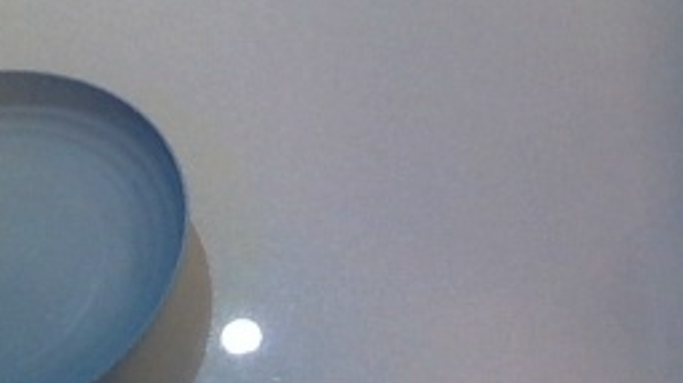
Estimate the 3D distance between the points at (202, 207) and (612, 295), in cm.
19.7
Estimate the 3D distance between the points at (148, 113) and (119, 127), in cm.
1.8
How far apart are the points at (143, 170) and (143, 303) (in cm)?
8.9
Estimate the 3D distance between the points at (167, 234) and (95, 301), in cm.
4.2
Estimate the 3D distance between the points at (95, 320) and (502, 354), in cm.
17.9
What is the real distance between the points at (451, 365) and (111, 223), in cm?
17.3
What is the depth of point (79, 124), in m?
0.528
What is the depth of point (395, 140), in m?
0.534
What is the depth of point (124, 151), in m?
0.517
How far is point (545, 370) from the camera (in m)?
0.458
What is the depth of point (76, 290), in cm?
46.4
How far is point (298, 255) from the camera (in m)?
0.491
